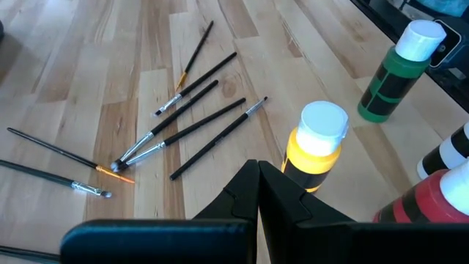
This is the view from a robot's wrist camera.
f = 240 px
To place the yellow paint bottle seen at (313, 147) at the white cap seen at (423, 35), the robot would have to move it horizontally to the right in the image.
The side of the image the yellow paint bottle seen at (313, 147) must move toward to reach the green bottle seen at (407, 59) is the right.
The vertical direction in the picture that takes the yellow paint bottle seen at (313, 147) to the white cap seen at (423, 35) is up.
